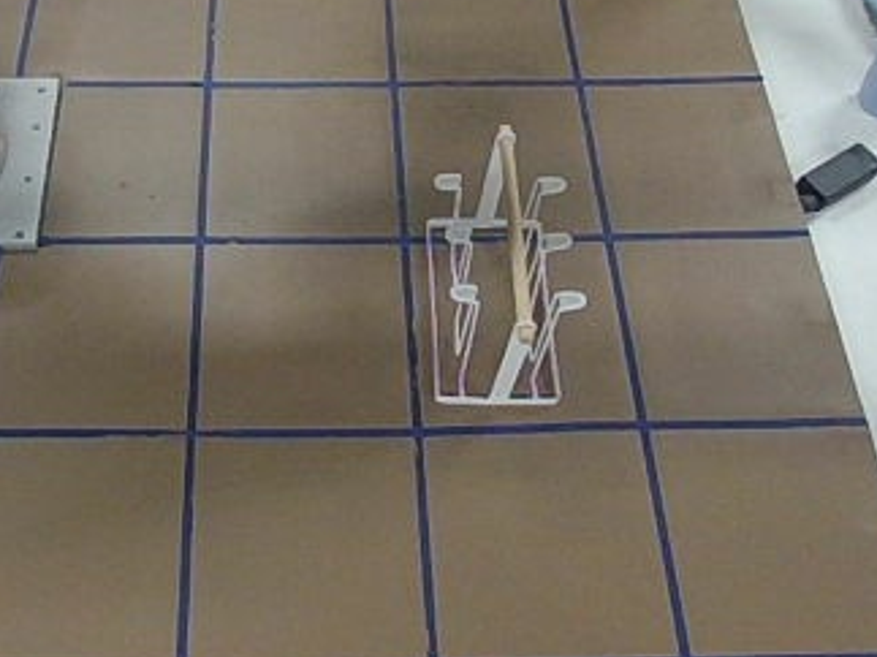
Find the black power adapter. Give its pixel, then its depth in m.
(813, 188), 1.270 m
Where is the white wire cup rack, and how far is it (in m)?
(495, 308), 1.132 m
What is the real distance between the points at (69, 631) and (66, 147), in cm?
58.9
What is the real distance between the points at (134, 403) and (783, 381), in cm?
70.5
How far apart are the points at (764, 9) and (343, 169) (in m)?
0.722
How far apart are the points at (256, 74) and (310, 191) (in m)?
0.198
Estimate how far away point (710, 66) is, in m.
1.308
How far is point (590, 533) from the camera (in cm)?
100.6
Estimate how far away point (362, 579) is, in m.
0.988
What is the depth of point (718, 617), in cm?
96.4
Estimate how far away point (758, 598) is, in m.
0.974
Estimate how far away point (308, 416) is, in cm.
107.1
